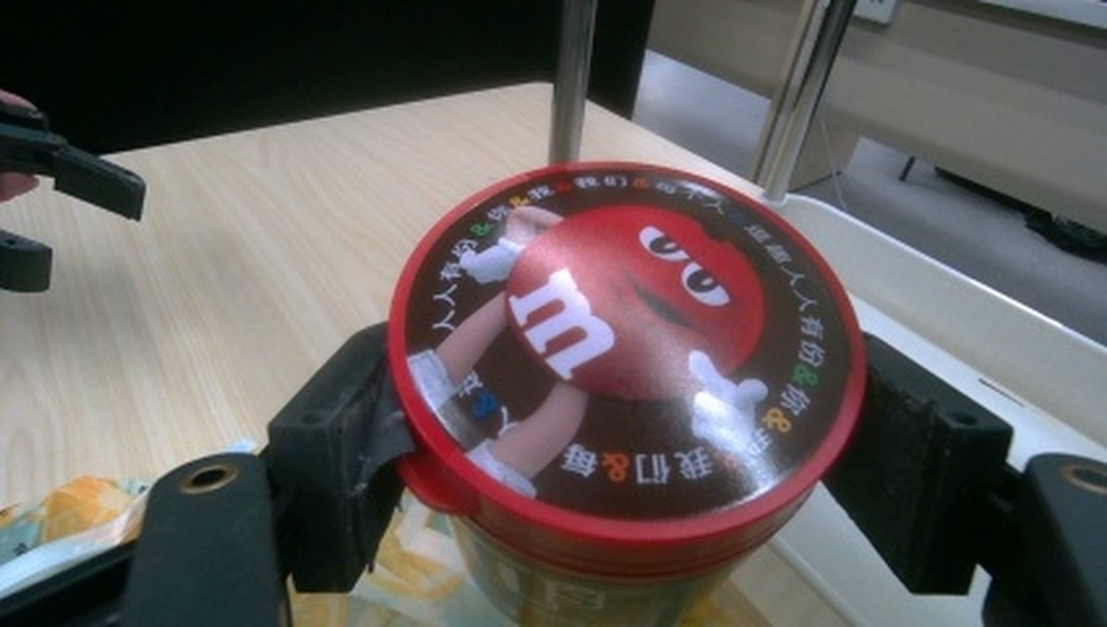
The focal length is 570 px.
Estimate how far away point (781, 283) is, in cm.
8.5
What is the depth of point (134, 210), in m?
0.296
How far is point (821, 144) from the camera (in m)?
1.775
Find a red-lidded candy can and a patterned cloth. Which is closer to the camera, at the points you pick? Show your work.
Red-lidded candy can: pixel (627, 343), depth: about 7.6 cm
Patterned cloth: pixel (82, 513), depth: about 19.9 cm
Comparison: 7.6 < 19.9
Closer to the camera: red-lidded candy can
